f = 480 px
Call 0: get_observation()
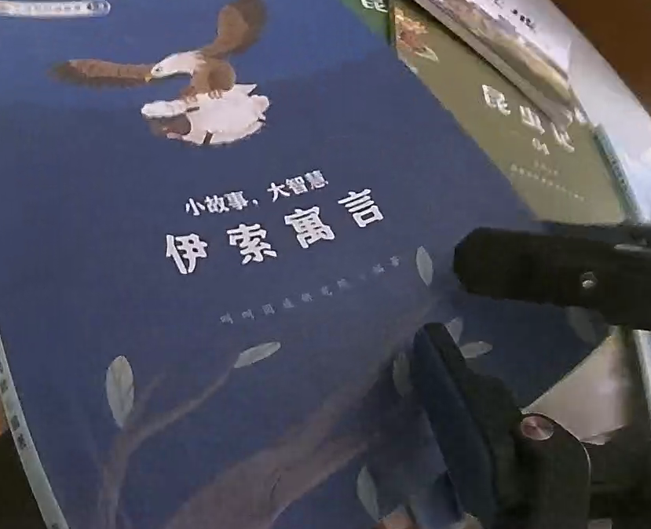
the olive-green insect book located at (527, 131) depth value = 22.1 cm
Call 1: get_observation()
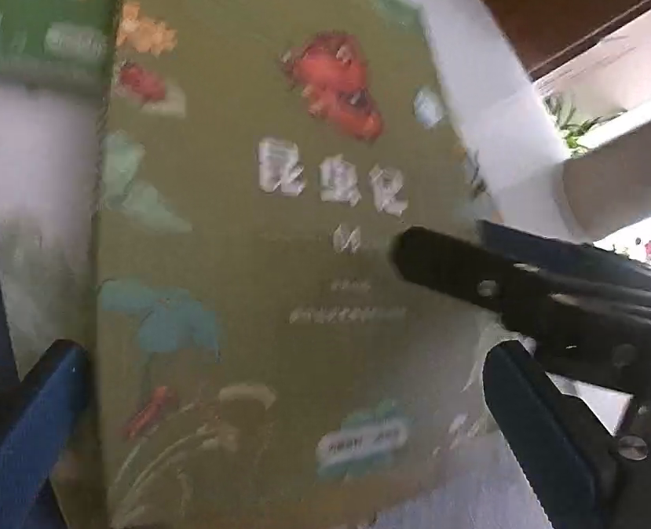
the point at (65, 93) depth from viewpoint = 12.5 cm
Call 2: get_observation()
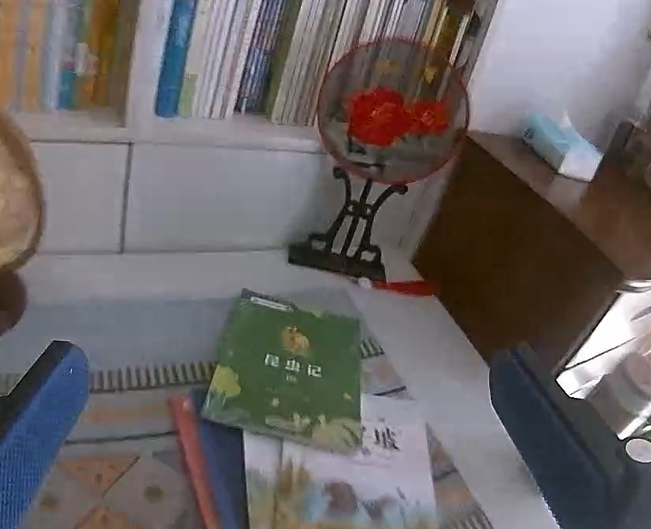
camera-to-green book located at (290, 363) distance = 54.9 cm
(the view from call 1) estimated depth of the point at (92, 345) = 10.9 cm
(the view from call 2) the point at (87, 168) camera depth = 53.5 cm
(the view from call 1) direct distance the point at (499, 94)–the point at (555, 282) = 24.3 cm
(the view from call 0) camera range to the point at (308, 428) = 10.9 cm
